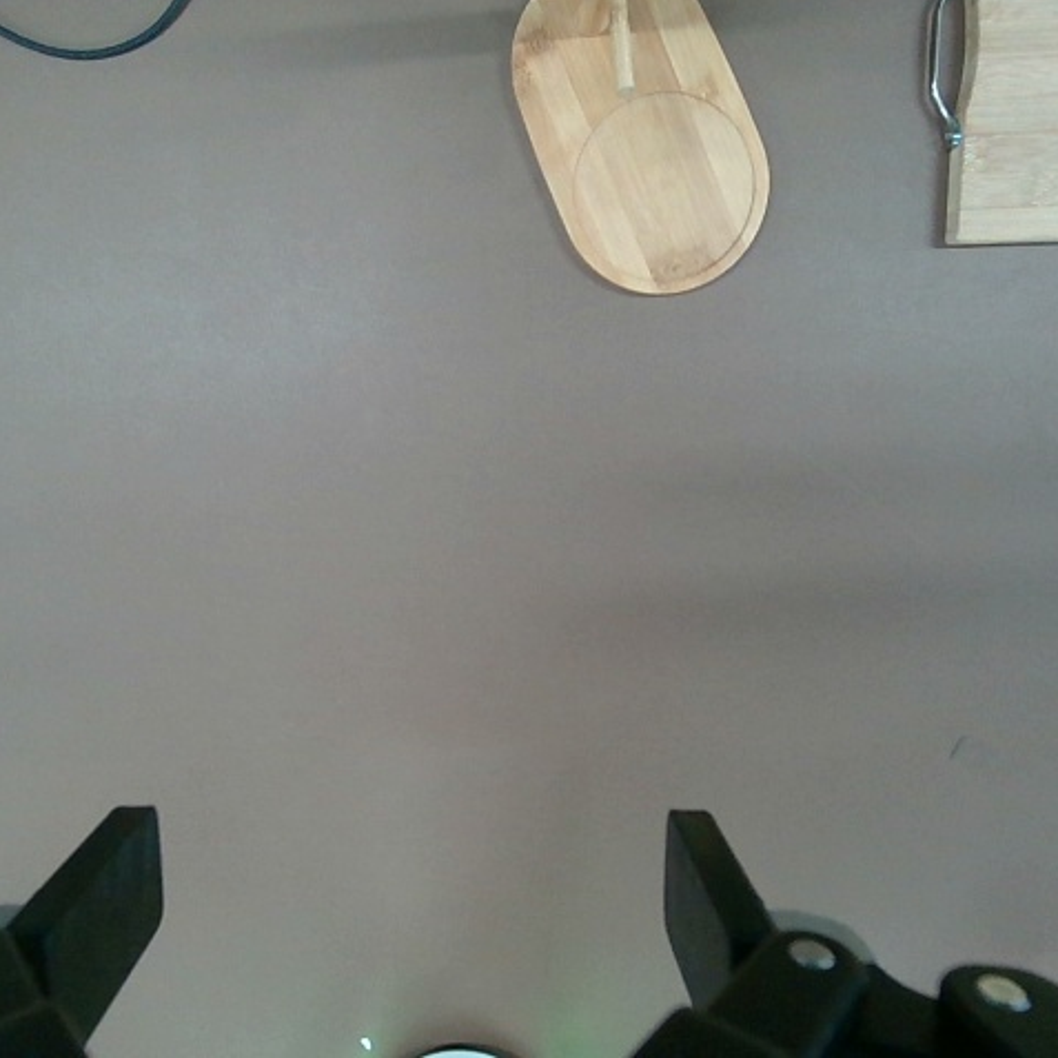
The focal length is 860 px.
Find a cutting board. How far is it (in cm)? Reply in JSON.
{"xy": [653, 169], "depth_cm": 56.7}
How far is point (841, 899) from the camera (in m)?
0.66
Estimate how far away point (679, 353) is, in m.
0.59
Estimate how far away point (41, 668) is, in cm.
65.5
